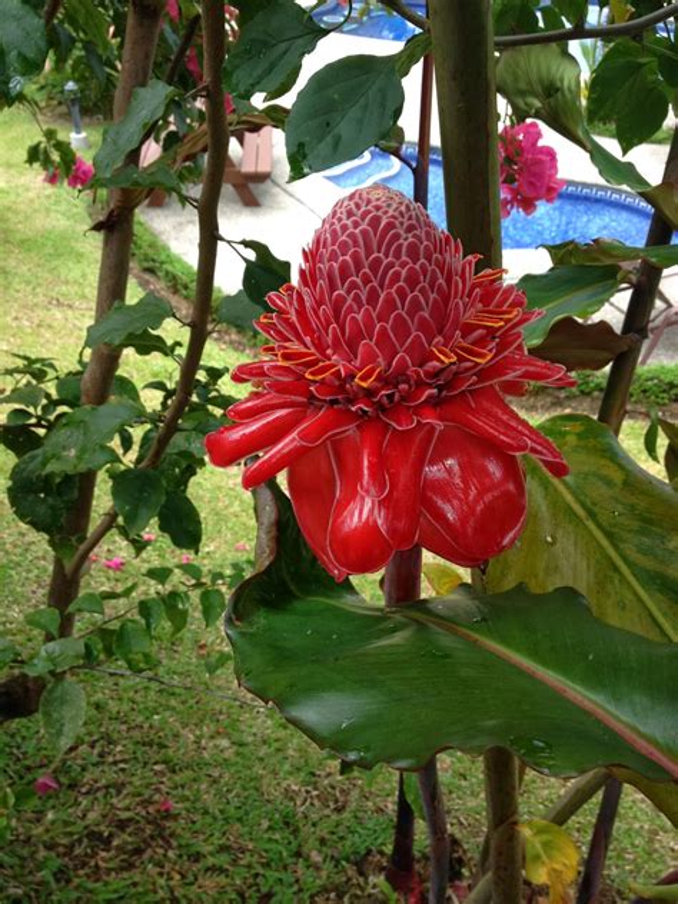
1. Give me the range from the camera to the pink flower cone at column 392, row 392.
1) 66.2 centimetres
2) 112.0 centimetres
1
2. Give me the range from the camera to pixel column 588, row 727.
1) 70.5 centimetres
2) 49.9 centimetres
1
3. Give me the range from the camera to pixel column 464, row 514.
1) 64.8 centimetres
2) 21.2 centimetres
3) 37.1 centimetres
1
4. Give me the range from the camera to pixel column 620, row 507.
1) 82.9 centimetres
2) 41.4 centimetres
1
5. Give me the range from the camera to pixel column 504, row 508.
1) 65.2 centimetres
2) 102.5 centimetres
1
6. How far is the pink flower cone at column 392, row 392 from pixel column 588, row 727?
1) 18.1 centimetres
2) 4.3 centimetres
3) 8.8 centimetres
1
